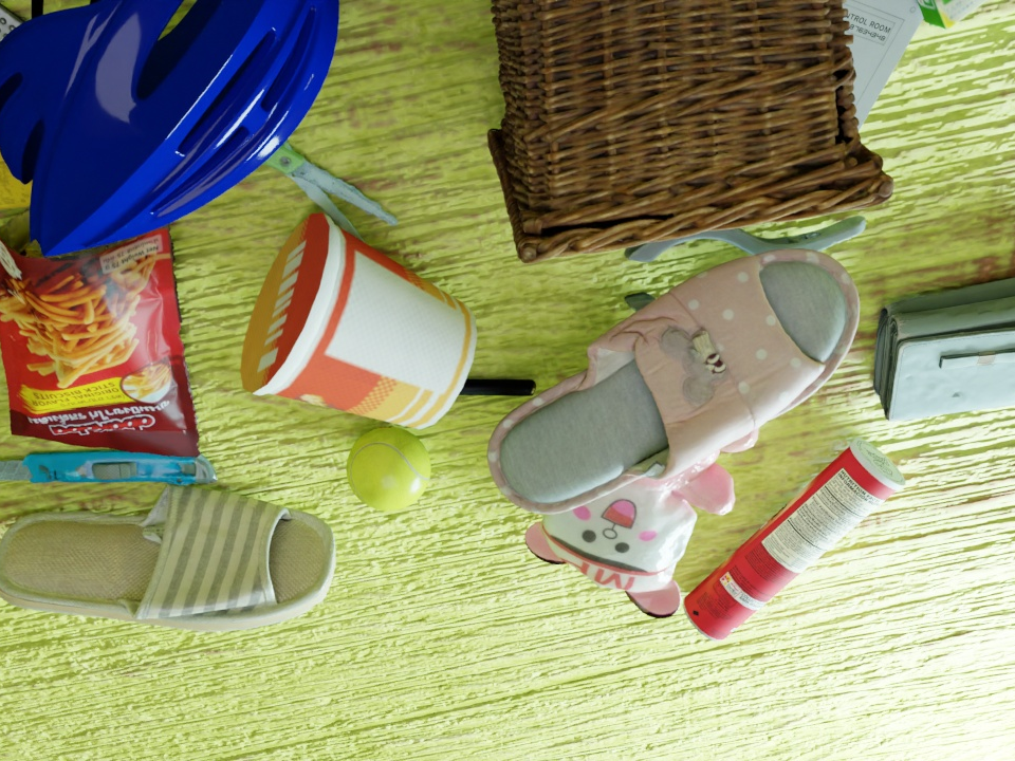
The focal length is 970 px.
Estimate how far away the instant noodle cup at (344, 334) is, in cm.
65.3
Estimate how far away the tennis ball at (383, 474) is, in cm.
74.9
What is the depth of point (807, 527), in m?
0.803
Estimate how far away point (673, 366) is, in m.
0.627
